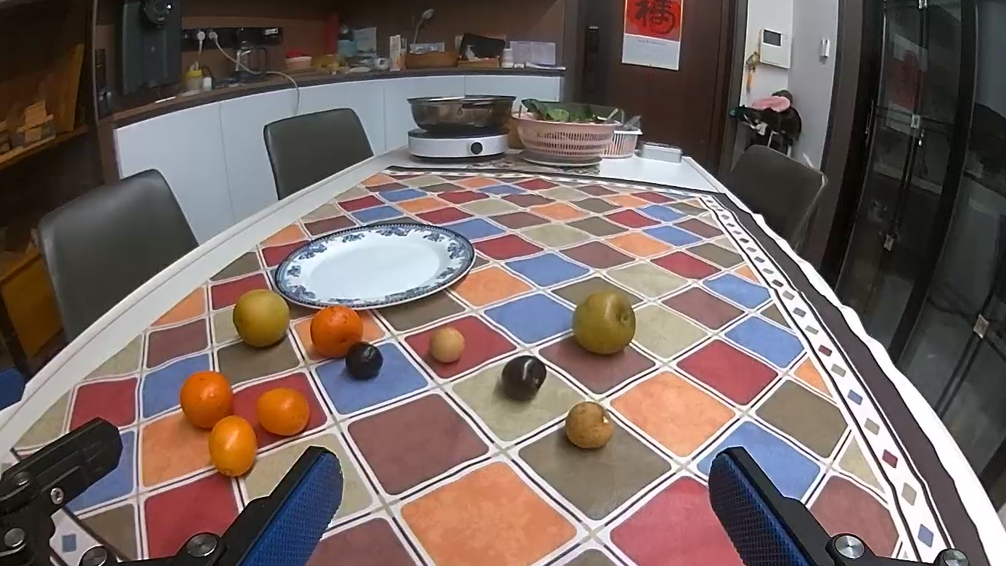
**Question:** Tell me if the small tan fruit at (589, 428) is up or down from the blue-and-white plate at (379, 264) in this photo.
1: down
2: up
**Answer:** 1: down

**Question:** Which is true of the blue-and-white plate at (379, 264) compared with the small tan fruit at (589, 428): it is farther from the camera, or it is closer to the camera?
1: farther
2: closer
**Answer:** 1: farther

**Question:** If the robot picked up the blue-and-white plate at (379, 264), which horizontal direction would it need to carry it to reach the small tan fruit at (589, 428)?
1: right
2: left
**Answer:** 1: right

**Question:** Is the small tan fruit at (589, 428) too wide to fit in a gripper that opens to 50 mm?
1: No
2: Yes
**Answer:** 1: No

